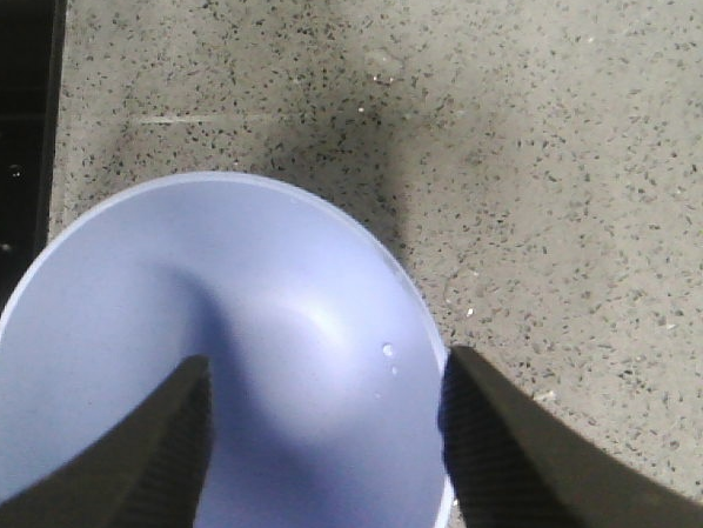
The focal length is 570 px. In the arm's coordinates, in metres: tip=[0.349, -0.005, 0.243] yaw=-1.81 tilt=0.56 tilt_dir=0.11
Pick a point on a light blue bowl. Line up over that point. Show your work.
Light blue bowl: pixel (234, 267)
Going straight down, the gripper lands at: (389, 364)
Error right in the image ≈ -0.058 m
Error up in the image ≈ 0.038 m
Image right, in the arm's axes = (cos(yaw), sin(yaw)) = (cos(-1.81), sin(-1.81)) = (-0.237, -0.972)
Image up, in the arm's axes = (-sin(yaw), cos(yaw)) = (0.972, -0.237)
Move = error right × image right + error up × image up = -0.058 × (-0.237, -0.972) + 0.038 × (0.972, -0.237) = (0.051, 0.047) m
Target = tip + move = (0.349, -0.005) + (0.051, 0.047) = (0.400, 0.042) m
Distance to move = √(0.051² + 0.047²) = 0.069 m
Lined up already (within 0.02 m)? 0.069 ≥ 0.02, so no
